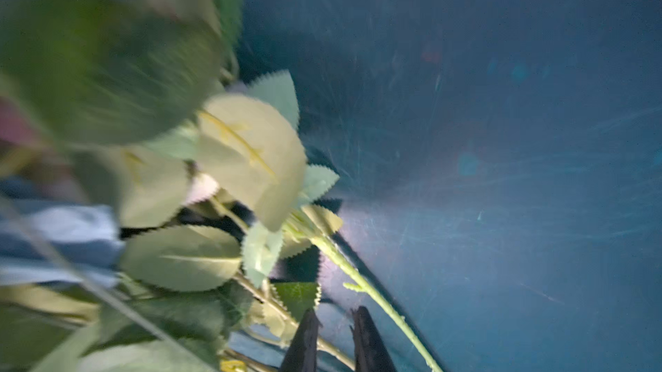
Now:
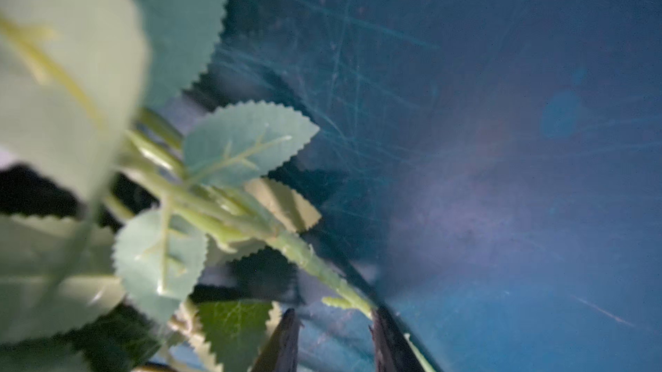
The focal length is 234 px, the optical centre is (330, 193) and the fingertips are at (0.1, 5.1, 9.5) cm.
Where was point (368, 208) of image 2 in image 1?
[367, 220]
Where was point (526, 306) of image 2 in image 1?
[482, 289]
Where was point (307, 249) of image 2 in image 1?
[333, 246]
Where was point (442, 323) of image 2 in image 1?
[426, 306]
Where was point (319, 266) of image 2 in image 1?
[341, 259]
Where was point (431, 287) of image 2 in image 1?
[414, 276]
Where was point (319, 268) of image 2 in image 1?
[341, 260]
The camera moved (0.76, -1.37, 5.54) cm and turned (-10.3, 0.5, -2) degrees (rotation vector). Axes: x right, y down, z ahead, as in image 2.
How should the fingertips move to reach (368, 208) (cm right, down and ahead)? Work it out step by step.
In image 1: (367, 220)
Lens distortion: small
Corrected for the turn = (367, 220) rotated by (10.3, -0.5, 2) degrees = (365, 179)
Parallax in y = 179 - 208 = -29 px
Pixels from centre = 179 - 193 = -14 px
Depth = (focal length * move down - pixels from centre * move ahead) / parallax = (234 * (-1.37) - (-14) * 5.54) / (-29) = (-320.58 - (-77.56)) / (-29) = -243.02 / (-29) = 8.4 cm
Right of the camera = (x - centre x) * depth / focal length = (368 - 330) * 8.4 / 234 = 1.4 cm
Down from the camera = (y - centre y) * depth / focal length = (208 - 193) * 8.4 / 234 = 0.5 cm
Offset = (right, down, depth) - fingertips = (1.4, 0.5, 8.4) - (0.1, 5.1, 9.5) = (1.3, -4.6, -1.1) cm
Would the fingertips close on that exact spot? no
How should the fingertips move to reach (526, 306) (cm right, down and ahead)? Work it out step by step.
In image 1: (482, 289)
Lens distortion: small
Corrected for the turn = (482, 289) rotated by (10.3, -0.5, 2) degrees = (468, 247)
Parallax in y = 247 - 306 = -59 px
Pixels from centre = 247 - 193 = 54 px
Depth = (focal length * move down - pixels from centre * move ahead) / parallax = (234 * (-1.37) - 54 * 5.54) / (-59) = (-320.58 - 299.16) / (-59) = -619.74 / (-59) = 10.5 cm
Right of the camera: about 8.8 cm
Down from the camera: about 4.8 cm
Offset = (right, down, depth) - fingertips = (8.8, 4.8, 10.5) - (0.1, 5.1, 9.5) = (8.7, -0.3, 1.0) cm
Would the fingertips close on that exact spot? no
